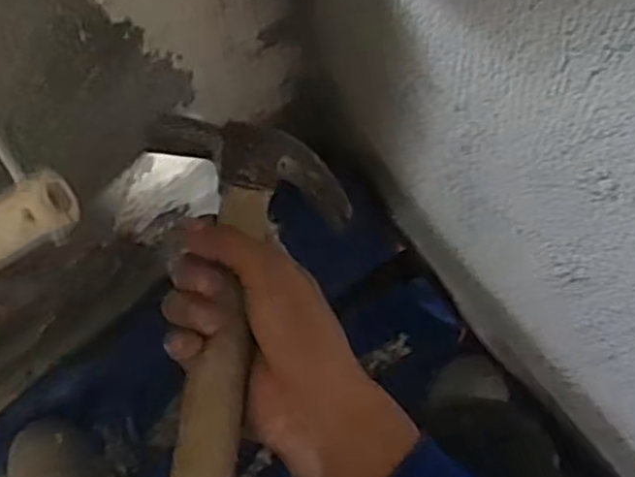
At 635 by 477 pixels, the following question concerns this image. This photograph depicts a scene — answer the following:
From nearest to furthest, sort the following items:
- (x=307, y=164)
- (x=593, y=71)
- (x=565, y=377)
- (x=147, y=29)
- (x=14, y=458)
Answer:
(x=593, y=71) → (x=307, y=164) → (x=147, y=29) → (x=565, y=377) → (x=14, y=458)

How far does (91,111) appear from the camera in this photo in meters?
0.562

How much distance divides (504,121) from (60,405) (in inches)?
25.83

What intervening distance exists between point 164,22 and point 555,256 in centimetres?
33.2

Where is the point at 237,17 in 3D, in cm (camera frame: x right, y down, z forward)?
(-6.2, -17.3, 57.4)

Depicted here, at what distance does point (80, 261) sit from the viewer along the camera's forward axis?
2.364 feet

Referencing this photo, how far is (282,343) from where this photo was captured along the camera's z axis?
14.74 inches

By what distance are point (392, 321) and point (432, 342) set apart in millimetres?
57

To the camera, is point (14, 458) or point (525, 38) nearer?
point (525, 38)

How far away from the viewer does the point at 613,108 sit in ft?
1.182

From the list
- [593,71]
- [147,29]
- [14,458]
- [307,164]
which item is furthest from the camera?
[14,458]

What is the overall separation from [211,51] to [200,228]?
237mm

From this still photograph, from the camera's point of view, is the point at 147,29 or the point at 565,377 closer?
the point at 147,29

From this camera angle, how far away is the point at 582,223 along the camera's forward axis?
0.466 m

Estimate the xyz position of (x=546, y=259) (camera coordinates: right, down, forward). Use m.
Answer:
(0.174, 0.016, 0.555)

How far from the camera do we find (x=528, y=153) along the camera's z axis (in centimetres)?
47.0

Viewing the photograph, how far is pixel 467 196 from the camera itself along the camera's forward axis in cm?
61.3

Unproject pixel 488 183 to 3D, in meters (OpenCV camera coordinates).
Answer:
(0.131, -0.042, 0.559)

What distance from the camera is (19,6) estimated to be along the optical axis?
1.415 feet

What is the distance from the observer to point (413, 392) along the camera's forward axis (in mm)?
935

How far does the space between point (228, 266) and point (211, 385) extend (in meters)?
0.062

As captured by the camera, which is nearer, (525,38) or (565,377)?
(525,38)

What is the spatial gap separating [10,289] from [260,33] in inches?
13.05
